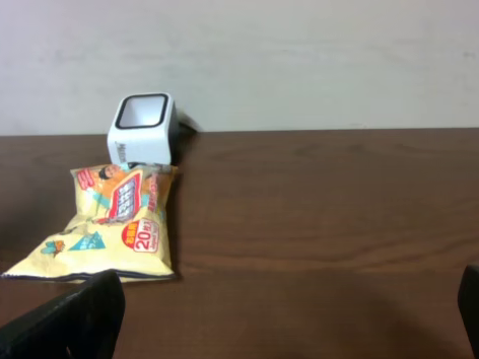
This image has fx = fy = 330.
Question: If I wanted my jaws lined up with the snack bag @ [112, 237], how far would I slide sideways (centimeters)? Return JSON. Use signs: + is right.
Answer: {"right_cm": -16.0}

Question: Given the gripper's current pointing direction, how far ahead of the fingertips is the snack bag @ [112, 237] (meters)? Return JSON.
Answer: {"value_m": 0.178}

